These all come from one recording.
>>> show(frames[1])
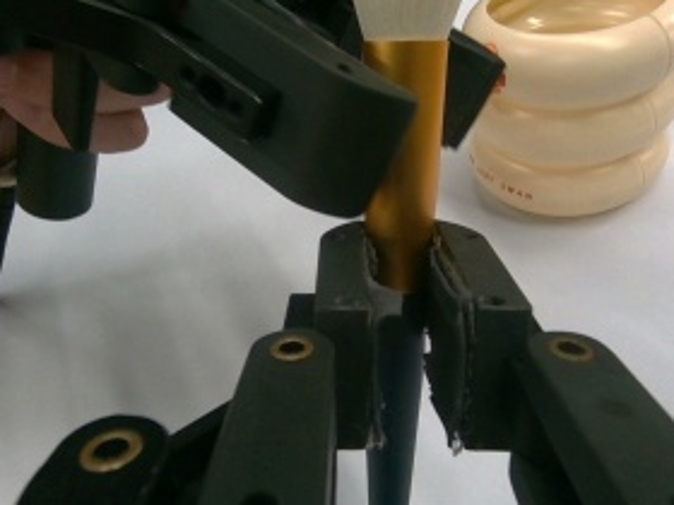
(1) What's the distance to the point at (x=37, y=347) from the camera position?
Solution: 0.300 m
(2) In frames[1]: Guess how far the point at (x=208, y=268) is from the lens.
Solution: 0.314 m
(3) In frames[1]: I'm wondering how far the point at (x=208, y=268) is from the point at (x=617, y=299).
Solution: 0.219 m
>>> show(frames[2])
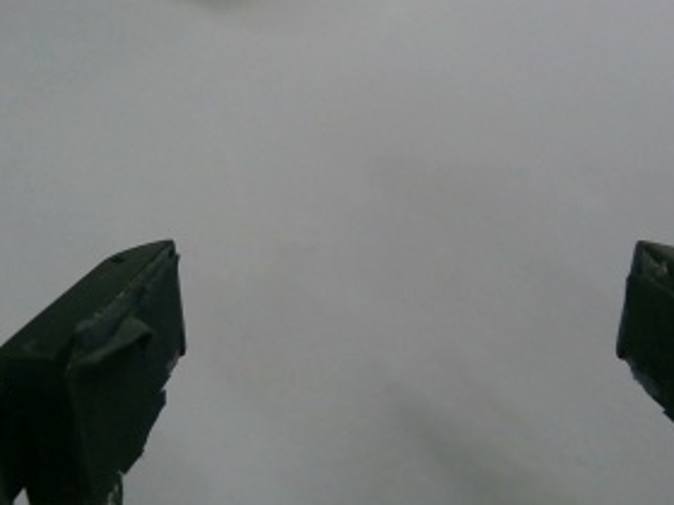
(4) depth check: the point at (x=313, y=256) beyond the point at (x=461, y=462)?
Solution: yes
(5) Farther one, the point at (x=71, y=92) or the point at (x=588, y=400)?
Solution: the point at (x=71, y=92)
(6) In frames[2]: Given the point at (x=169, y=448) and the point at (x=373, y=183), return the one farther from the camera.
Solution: the point at (x=373, y=183)
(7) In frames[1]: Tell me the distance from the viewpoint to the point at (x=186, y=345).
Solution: 0.276 m
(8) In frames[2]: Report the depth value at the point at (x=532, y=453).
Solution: 0.147 m
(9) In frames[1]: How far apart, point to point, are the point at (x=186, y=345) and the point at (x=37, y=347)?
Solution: 0.095 m
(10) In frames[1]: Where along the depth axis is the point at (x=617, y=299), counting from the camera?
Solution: 0.232 m
